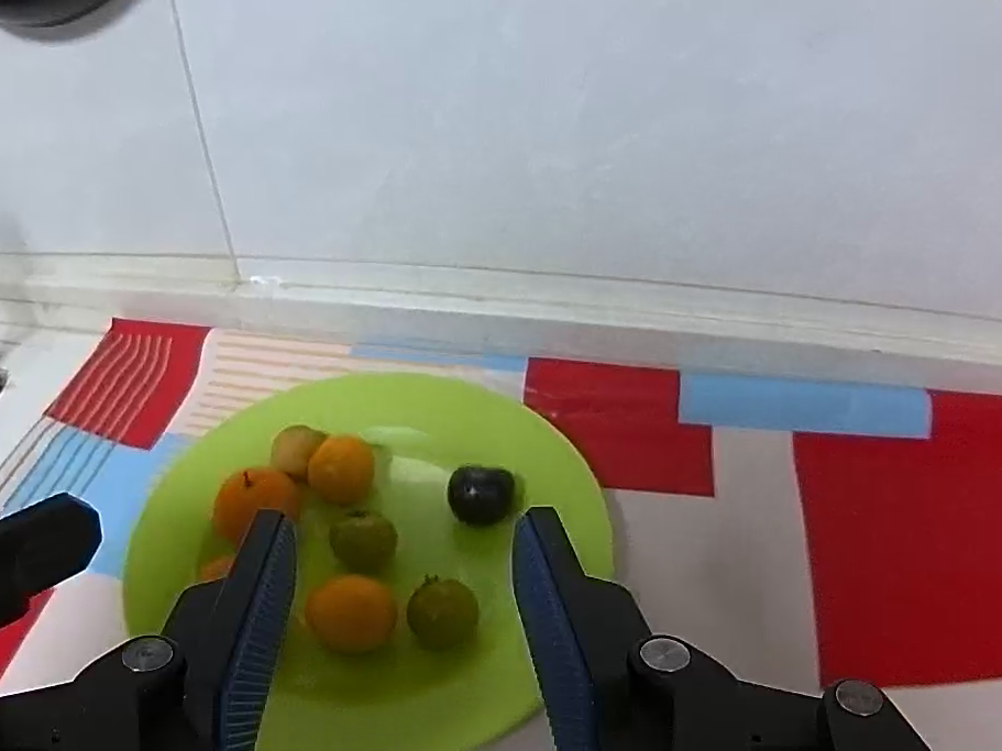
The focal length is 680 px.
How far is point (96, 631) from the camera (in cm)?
27.5
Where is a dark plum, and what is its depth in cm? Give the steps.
Pixel: (480, 493)
Edges: (447, 496), (517, 496)
Size in the image = 517 - 447 = 70 px
Physical size ≈ 3.1 cm
Distance = focal length · physical size / size in the image = 680 · 3.1 / 70 = 30.1 cm
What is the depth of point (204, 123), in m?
0.362
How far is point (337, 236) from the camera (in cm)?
38.8
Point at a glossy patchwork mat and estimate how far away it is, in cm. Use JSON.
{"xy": [934, 534], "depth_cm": 25.2}
